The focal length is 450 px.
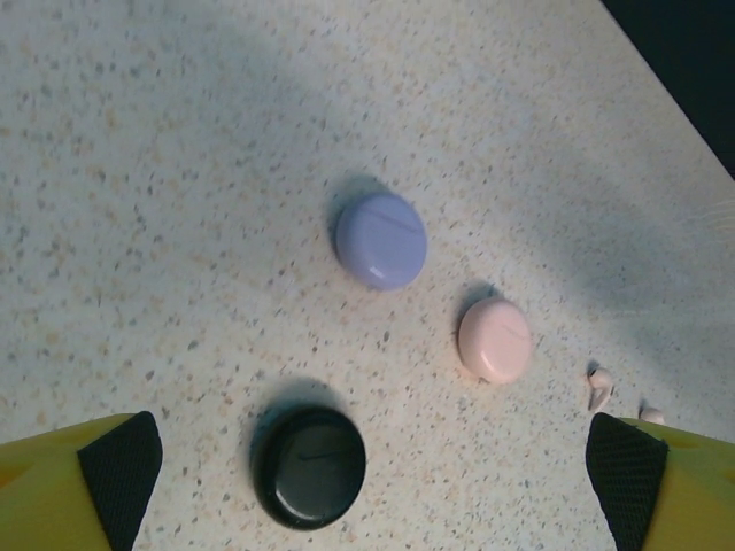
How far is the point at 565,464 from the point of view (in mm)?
295

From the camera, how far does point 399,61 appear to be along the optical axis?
0.874ft

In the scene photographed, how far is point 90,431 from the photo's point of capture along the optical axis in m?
0.08

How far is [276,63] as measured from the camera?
0.717ft

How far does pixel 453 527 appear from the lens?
23.5 centimetres

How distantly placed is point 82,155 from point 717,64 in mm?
577

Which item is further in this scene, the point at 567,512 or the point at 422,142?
the point at 567,512

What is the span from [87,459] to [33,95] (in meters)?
0.15

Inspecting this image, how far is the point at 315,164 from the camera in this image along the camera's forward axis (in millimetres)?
222

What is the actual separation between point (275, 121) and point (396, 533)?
208 millimetres

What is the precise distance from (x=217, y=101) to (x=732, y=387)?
563 mm

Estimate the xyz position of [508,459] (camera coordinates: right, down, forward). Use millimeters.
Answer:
(84, 111, 266)

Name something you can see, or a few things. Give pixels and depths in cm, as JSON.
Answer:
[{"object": "pink case", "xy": [495, 340], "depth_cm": 24.7}, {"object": "black case", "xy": [309, 450], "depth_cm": 17.7}]

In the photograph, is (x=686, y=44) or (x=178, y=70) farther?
(x=686, y=44)

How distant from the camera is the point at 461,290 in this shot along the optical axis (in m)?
0.27

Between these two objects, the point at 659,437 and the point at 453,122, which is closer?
the point at 659,437

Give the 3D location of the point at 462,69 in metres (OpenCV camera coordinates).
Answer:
(0.064, -0.138, 0.298)

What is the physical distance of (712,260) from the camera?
0.49 m
